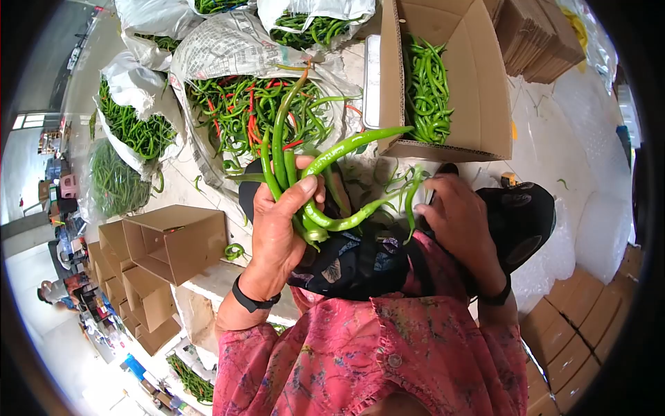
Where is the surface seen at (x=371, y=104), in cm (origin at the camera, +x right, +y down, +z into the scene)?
(13.4, -26.4, 56.7)

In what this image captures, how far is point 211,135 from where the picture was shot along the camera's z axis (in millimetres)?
777

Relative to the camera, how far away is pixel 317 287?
37.1cm

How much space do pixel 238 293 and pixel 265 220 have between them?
0.131 m

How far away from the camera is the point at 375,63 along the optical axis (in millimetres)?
543

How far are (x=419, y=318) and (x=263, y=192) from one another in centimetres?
24.7

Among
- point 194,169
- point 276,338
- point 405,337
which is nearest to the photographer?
point 405,337

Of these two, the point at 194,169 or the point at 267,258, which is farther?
the point at 194,169

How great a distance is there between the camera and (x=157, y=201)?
3.057 feet

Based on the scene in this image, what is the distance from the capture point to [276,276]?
0.241 meters

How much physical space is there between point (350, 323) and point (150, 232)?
40.97 inches

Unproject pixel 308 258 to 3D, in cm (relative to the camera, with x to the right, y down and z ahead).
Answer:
(-2.8, 10.8, 35.8)

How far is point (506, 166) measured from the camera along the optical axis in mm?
566

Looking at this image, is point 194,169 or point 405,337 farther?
point 194,169

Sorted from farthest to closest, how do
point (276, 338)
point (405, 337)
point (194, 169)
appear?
point (194, 169)
point (276, 338)
point (405, 337)

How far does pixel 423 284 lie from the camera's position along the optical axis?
316 mm

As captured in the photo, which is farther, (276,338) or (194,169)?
(194,169)

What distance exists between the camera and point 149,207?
0.990m

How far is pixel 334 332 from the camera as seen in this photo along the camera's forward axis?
237 millimetres

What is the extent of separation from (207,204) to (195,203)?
0.091 meters

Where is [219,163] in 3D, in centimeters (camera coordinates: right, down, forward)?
(-42.2, -12.9, 77.1)

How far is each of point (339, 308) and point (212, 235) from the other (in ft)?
2.159

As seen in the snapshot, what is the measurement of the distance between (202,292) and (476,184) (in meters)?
1.015
